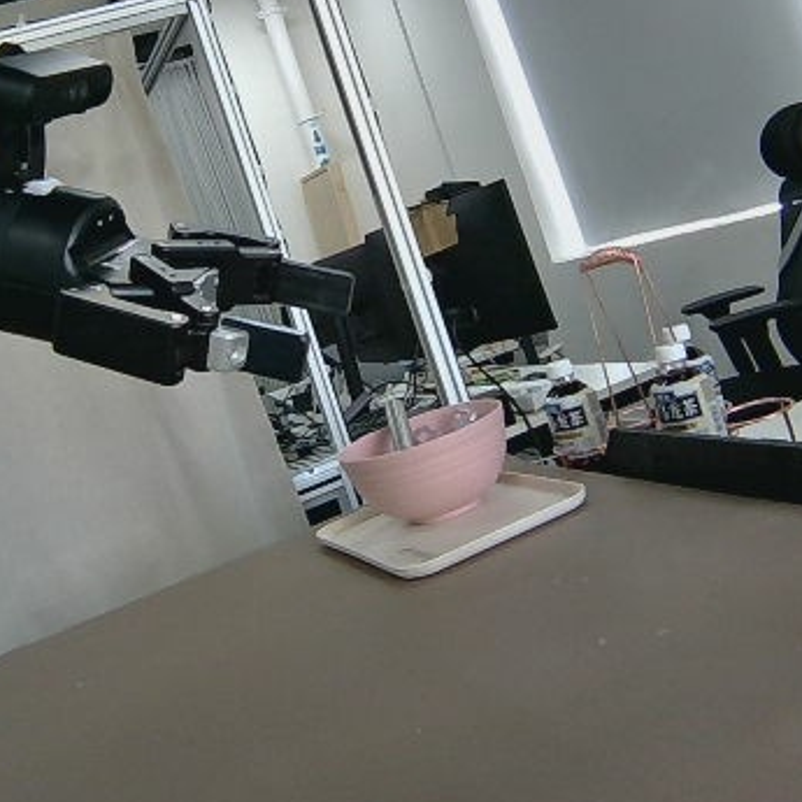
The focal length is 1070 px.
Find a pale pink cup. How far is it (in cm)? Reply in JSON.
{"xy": [431, 482], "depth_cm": 115.4}
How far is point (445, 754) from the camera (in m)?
0.66
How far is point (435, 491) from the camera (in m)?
1.16
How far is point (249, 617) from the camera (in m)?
1.09
